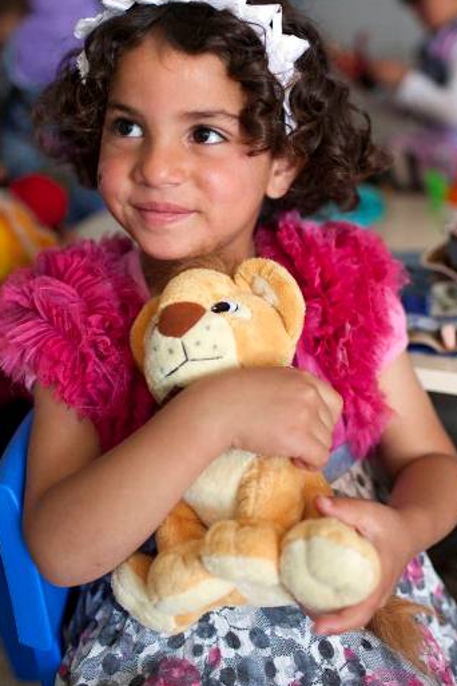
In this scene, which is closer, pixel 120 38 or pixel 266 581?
pixel 266 581

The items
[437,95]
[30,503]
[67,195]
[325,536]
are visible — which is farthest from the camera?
[437,95]

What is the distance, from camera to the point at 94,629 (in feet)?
2.58

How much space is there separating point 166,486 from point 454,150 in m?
1.29

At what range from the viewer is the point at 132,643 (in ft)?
2.49

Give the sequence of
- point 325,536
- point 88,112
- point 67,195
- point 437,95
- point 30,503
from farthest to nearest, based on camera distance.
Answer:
point 437,95 > point 67,195 > point 88,112 > point 30,503 > point 325,536

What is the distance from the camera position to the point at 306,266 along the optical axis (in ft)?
2.75

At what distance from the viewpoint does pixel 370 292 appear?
822 millimetres

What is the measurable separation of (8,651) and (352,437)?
2.12ft

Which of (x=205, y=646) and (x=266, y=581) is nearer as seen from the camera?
(x=266, y=581)

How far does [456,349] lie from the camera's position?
3.03 feet

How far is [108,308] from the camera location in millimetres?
792

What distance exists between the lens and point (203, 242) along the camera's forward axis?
31.1 inches

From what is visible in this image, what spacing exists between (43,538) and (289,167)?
44 cm

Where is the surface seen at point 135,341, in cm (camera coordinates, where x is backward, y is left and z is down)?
(-69, 7, 0)

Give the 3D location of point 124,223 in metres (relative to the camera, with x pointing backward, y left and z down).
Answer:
(-0.79, 0.10, -0.11)

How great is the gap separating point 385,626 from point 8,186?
3.27 ft

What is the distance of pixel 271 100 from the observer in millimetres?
784

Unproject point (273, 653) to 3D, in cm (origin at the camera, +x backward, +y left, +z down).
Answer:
(-75, -4, 27)

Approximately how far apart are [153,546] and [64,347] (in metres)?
0.20

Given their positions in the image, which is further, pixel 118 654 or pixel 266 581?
pixel 118 654

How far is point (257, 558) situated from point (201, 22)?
1.52 ft

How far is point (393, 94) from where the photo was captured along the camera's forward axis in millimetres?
2321
